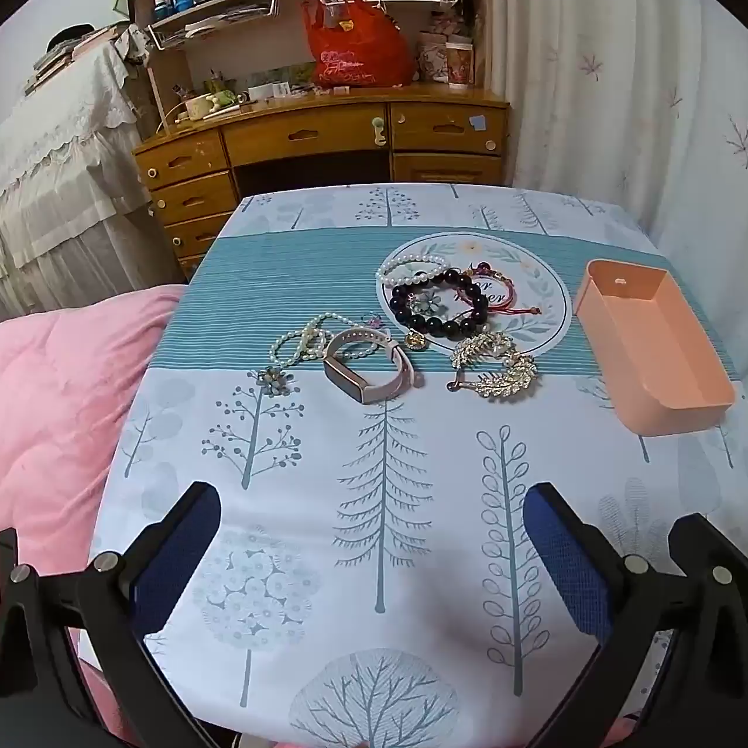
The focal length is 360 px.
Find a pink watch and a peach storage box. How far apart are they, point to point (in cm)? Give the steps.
Pink watch: at (342, 376), depth ~ 26.5 cm
Peach storage box: at (664, 374), depth ~ 26.3 cm
Offset in the image plane ~ 30.7 cm
Depth offset = 26.5 - 26.3 = 0.2 cm
Straight-line distance = sqrt(offset in the image plane**2 + depth offset**2) = sqrt(30.7**2 + 0.2**2) = 30.7 cm
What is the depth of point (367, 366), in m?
0.295
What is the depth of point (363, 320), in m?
0.326
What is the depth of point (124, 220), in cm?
95.9
